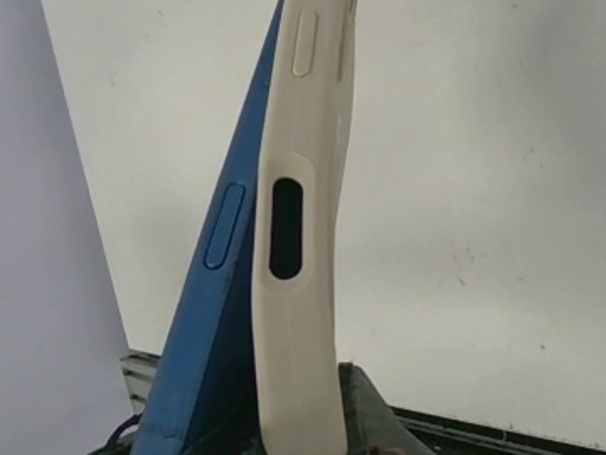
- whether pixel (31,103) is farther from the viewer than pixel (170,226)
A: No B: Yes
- B
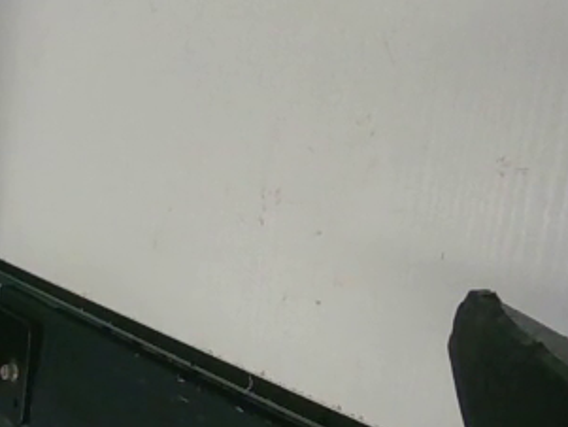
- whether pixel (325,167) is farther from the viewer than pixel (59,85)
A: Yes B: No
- B
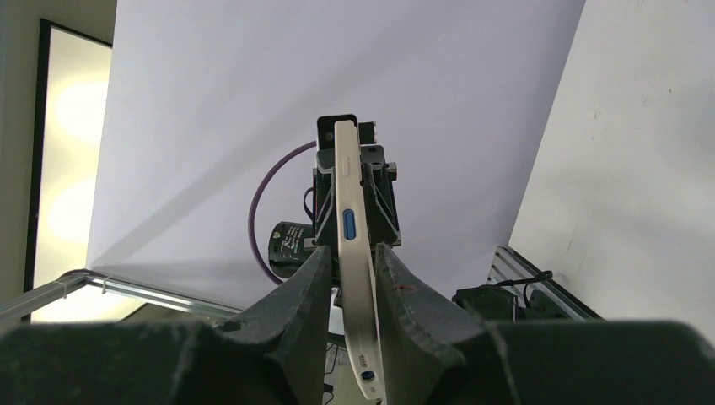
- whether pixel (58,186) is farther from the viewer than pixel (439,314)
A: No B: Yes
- B
